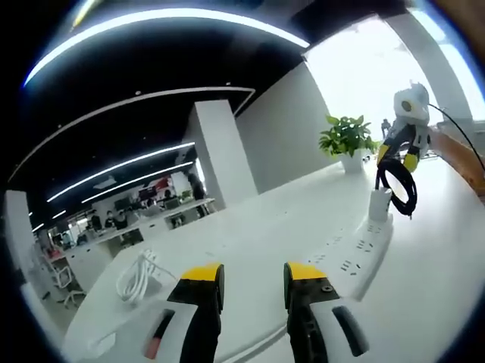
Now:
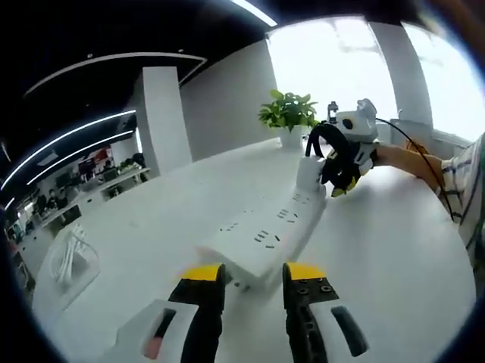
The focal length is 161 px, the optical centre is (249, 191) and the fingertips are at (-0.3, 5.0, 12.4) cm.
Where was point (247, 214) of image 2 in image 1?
[330, 246]
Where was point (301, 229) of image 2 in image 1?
[376, 257]
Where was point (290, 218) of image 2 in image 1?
[367, 248]
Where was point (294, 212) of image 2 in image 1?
[369, 242]
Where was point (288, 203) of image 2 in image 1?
[364, 234]
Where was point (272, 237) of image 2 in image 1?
[354, 265]
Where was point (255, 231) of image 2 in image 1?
[341, 261]
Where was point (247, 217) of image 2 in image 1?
[331, 249]
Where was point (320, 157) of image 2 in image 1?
[388, 188]
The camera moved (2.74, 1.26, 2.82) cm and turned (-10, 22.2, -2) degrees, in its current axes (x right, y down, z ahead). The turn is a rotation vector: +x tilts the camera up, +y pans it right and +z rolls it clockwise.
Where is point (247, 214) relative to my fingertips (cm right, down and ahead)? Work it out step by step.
In image 1: (330, 246)
Lens distortion: too large to triangulate
Estimated depth ≈ 17.1 cm
Right of the camera = (x - centre x) × depth / focal length = (247 - 249) × 17.1 / 161 = -0.2 cm
Down from the camera = (y - centre y) × depth / focal length = (214 - 191) × 17.1 / 161 = 2.4 cm
Offset = (right, down, depth) - fingertips = (-0.2, 2.4, 17.1) - (-0.3, 5.0, 12.4) = (0.1, -2.6, 4.7) cm
If I closed now, would that point be between the fingertips? no
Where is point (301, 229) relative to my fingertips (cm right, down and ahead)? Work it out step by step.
In image 1: (376, 257)
Lens distortion: too large to triangulate
Estimated depth ≈ 16.6 cm
Right of the camera ≈ 5.7 cm
Down from the camera ≈ 4.2 cm
Offset = (right, down, depth) - fingertips = (5.7, 4.2, 16.6) - (-0.3, 5.0, 12.4) = (6.0, -0.8, 4.2) cm
If I closed now, would that point be between the fingertips? no
